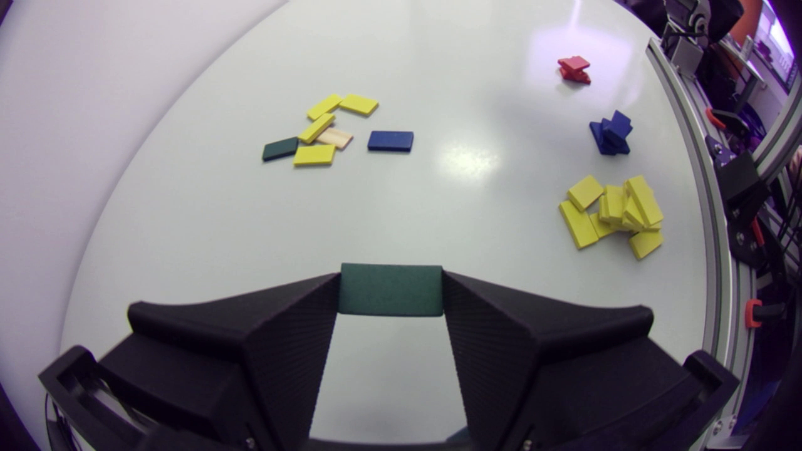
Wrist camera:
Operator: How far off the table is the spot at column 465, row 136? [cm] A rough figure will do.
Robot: About 0 centimeters
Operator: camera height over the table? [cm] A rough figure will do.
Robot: About 20 centimeters
